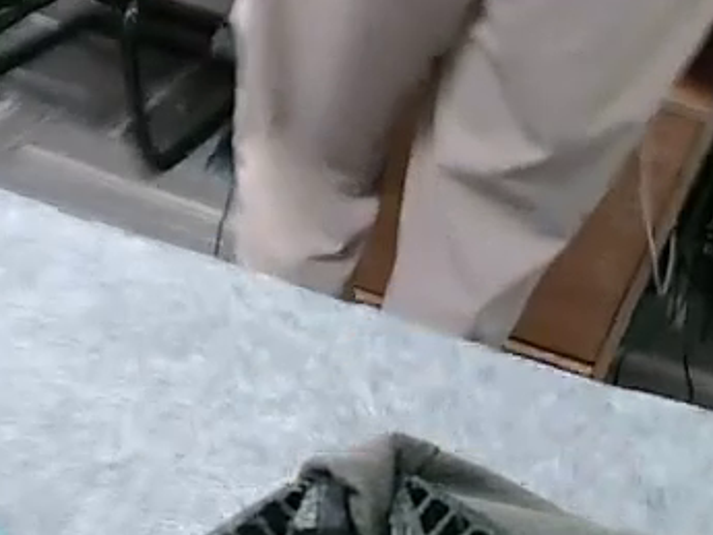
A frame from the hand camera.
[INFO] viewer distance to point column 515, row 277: 79.6 centimeters
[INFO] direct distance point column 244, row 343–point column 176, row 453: 8.2 centimeters
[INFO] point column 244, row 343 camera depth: 49.1 centimeters
